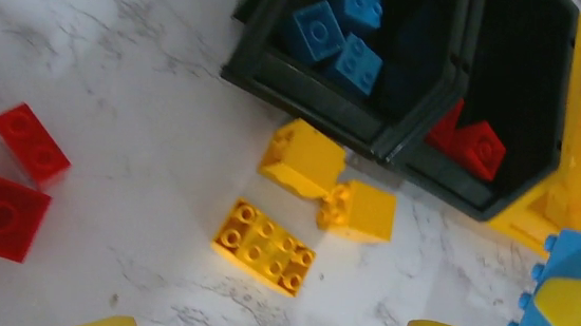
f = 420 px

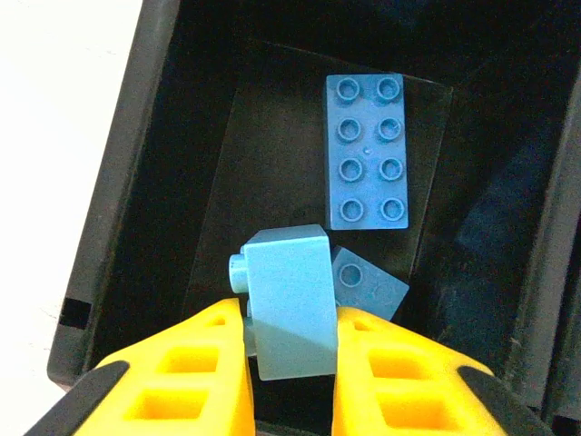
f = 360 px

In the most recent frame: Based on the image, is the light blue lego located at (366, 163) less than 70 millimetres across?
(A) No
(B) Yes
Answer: B
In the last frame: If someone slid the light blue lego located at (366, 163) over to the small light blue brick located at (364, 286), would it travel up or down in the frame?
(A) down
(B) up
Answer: A
